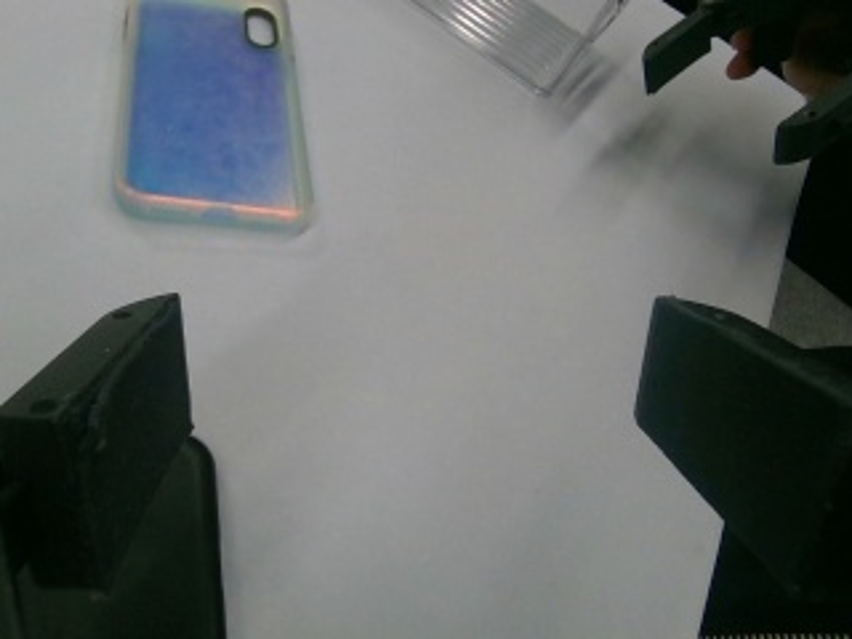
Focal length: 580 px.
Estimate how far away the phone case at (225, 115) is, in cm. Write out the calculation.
Actual size ≈ 7.4 cm
Edges: (123, 115), (299, 115)
Apparent size = 299 - 123 = 176 px
Depth = focal length · actual size / apparent size = 580 · 7.4 / 176 = 24.4 cm
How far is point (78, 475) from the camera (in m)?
0.07
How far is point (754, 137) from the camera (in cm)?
39.1
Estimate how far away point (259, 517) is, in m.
0.17
